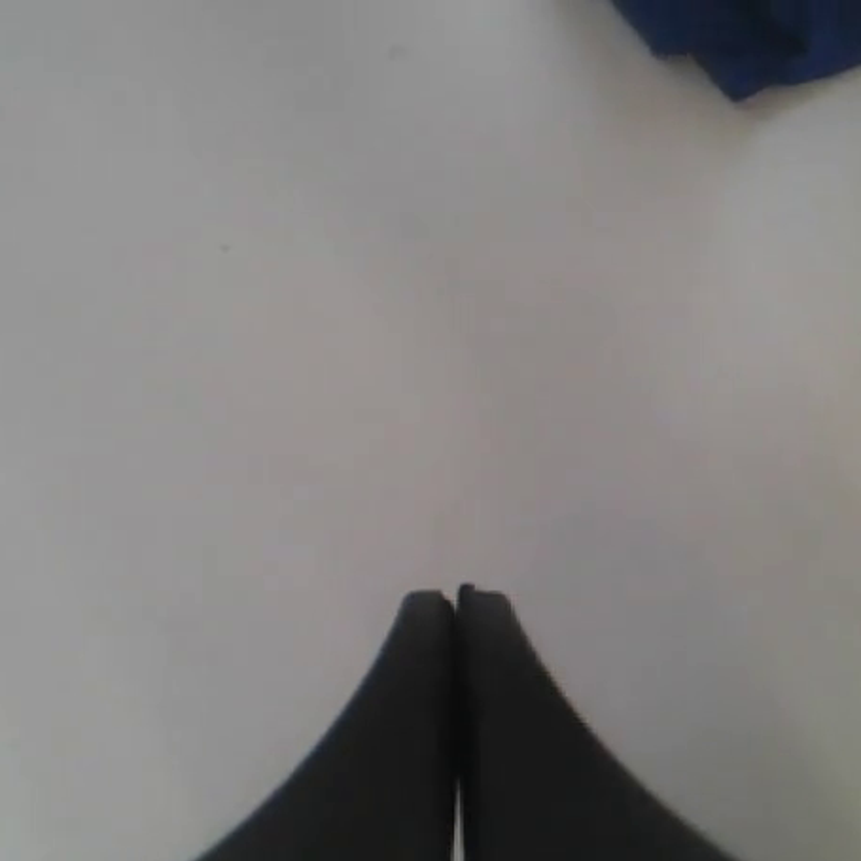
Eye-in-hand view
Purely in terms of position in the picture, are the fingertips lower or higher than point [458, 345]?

Lower.

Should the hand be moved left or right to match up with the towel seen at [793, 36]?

Right.

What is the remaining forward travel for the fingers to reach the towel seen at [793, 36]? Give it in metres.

~0.168 metres.

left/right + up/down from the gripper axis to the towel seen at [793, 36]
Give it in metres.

Right 0.092 metres and up 0.078 metres.

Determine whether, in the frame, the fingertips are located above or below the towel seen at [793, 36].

Below.

